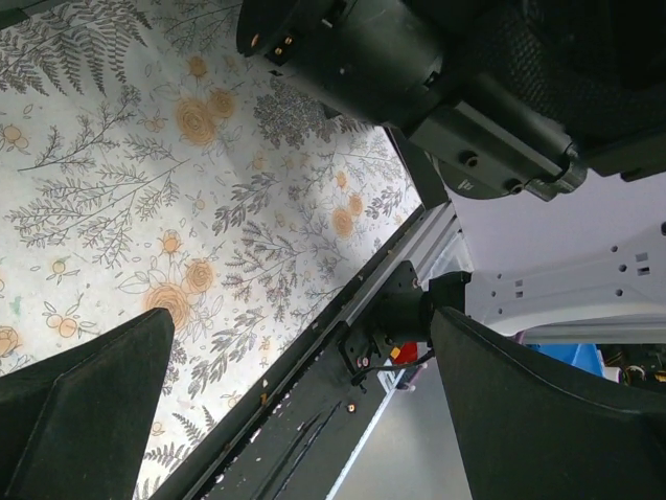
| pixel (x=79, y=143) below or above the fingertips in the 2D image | Above. |
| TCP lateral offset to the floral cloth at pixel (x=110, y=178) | 15.1 centimeters left. |
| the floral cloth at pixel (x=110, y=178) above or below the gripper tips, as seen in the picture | Above. |
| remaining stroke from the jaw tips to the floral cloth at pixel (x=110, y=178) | 18.4 centimeters. |
